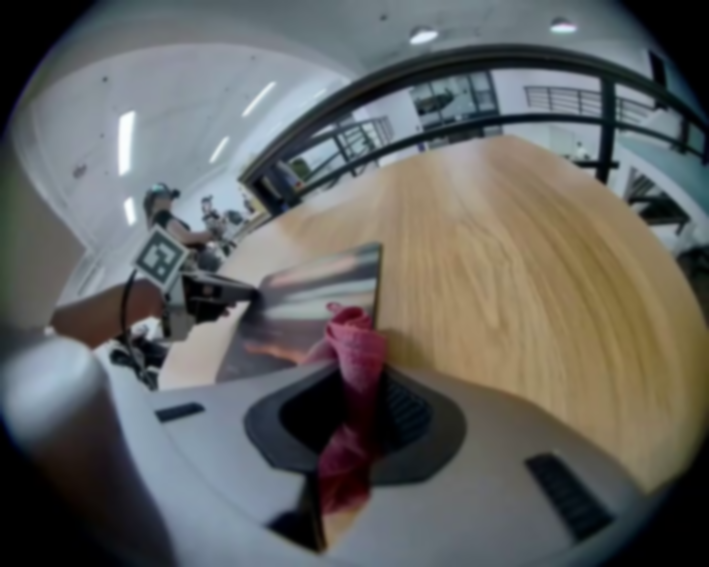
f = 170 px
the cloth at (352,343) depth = 3.5 inches
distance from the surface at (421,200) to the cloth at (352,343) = 8.6 inches
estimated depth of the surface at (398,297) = 5.5 inches
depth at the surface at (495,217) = 5.5 inches
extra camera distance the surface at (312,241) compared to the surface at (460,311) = 7.5 inches
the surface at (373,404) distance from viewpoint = 3.3 inches
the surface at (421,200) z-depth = 8.7 inches
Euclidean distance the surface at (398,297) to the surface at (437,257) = 2.1 inches
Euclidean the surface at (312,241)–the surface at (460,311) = 10.5 inches
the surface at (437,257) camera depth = 5.8 inches
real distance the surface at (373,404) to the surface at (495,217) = 7.9 inches
